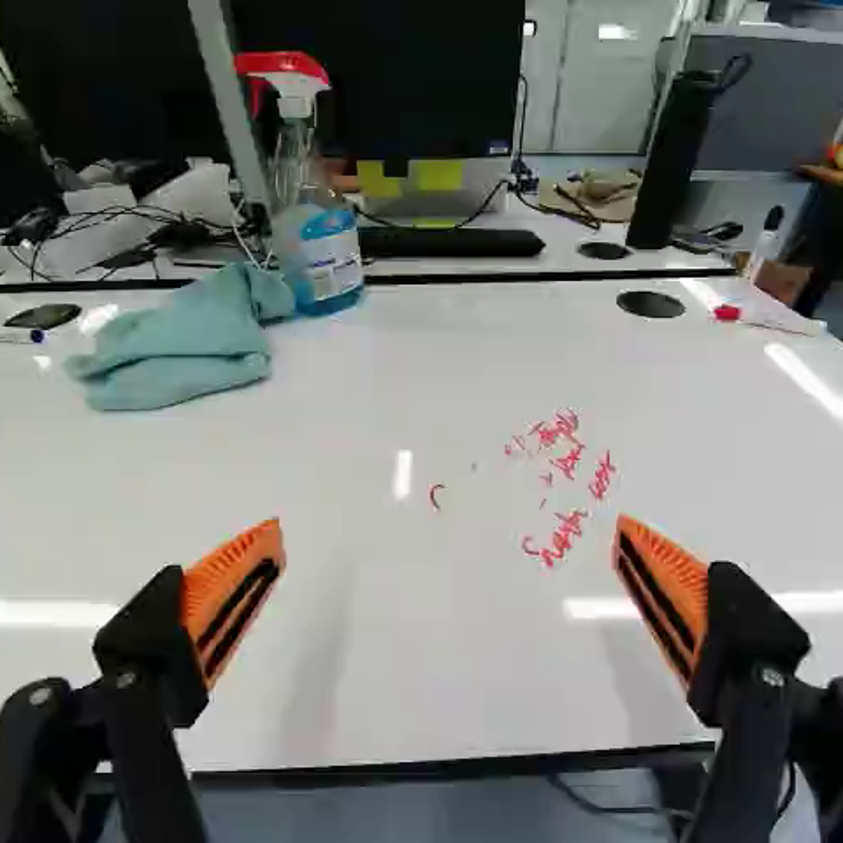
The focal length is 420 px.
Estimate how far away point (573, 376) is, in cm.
44.5
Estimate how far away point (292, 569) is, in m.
0.259
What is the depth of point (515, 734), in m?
0.189
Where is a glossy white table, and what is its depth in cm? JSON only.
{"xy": [338, 406], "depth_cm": 39.9}
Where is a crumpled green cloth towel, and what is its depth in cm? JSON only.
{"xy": [181, 350], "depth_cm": 42.2}
